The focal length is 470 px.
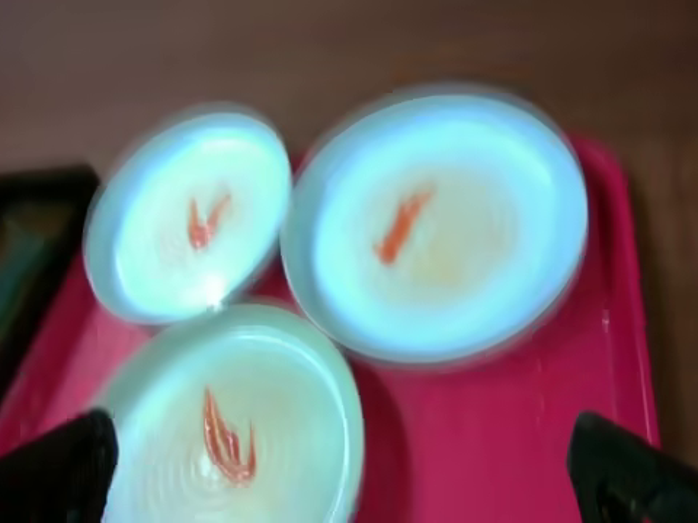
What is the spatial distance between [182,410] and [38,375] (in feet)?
0.44

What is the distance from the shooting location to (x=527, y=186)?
290 millimetres

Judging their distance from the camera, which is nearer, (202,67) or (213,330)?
(213,330)

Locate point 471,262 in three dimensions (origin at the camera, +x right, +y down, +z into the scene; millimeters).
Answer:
(73, 0, 284)

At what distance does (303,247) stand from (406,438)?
0.14 metres

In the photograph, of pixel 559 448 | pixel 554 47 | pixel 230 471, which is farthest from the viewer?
pixel 554 47

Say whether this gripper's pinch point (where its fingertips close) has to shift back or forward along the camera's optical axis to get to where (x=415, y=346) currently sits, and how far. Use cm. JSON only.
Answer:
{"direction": "forward", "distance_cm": 17.3}

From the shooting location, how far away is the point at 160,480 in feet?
0.90

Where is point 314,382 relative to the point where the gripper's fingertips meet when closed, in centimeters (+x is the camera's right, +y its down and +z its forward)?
(-1.8, 3.6, 17.9)

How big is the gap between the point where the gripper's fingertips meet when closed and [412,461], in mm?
169

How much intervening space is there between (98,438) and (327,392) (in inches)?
7.40

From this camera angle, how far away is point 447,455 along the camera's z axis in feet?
0.79

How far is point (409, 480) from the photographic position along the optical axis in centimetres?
24.0

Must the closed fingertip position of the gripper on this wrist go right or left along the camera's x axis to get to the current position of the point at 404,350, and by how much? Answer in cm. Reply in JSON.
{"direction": "right", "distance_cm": 3.3}

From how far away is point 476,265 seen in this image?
28.2cm

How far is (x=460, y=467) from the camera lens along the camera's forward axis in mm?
236

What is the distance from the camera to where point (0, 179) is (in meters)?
0.47

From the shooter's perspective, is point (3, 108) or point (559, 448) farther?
point (3, 108)

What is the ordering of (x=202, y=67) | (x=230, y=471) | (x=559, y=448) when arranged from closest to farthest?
(x=559, y=448)
(x=230, y=471)
(x=202, y=67)

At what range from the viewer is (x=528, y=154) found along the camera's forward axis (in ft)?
0.97

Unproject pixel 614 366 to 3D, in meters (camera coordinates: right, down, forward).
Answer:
(0.133, 0.053, 0.237)

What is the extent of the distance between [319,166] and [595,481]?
278 millimetres

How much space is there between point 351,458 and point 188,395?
117 millimetres

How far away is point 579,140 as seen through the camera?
0.996ft

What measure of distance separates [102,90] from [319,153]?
40.0 cm

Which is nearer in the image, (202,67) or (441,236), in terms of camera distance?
(441,236)

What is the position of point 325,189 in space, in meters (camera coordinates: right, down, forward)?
(-0.017, -0.051, 0.333)
